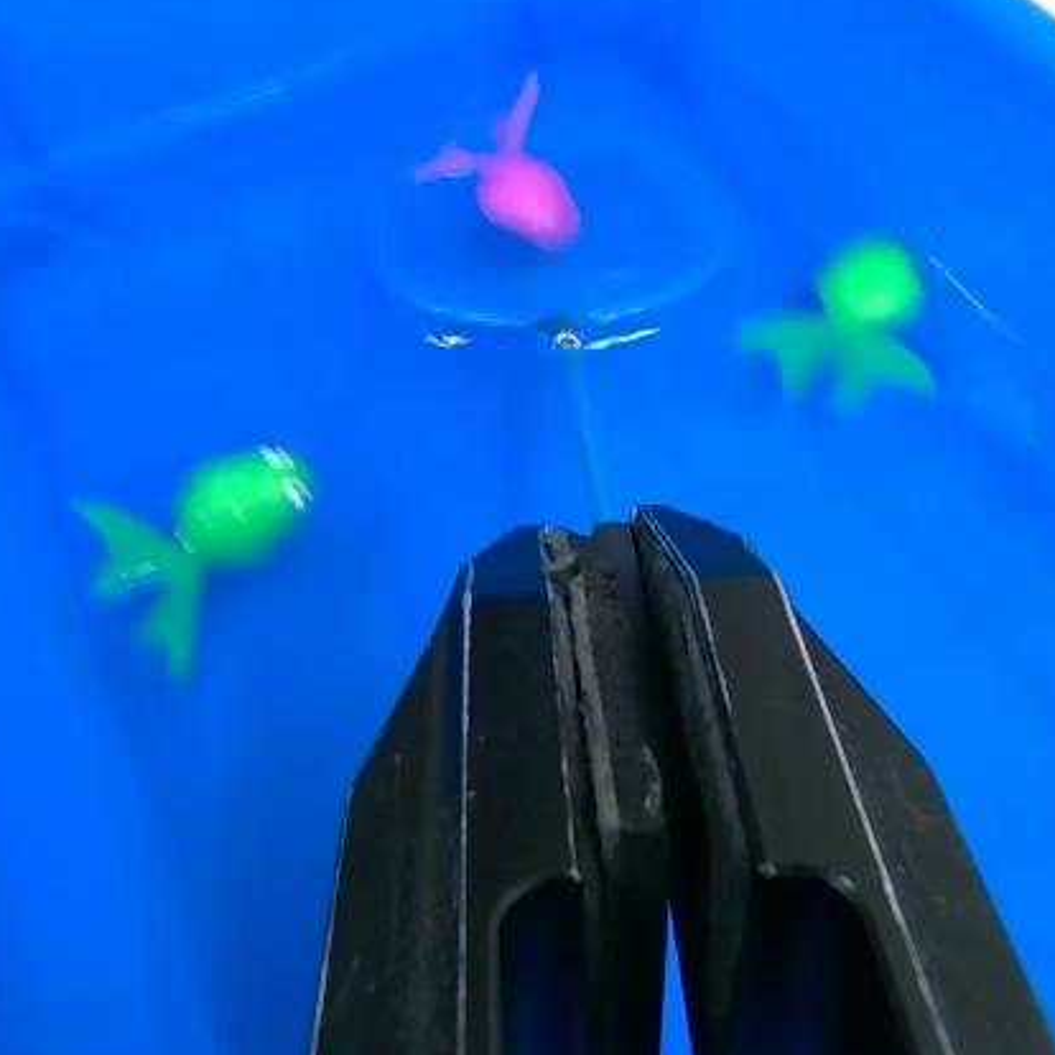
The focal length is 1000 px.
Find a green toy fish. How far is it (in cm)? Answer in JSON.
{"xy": [870, 291], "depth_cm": 18.9}
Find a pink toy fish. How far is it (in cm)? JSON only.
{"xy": [523, 197], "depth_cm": 20.0}
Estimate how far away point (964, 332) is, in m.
0.186
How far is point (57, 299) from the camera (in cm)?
21.1
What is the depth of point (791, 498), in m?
0.176
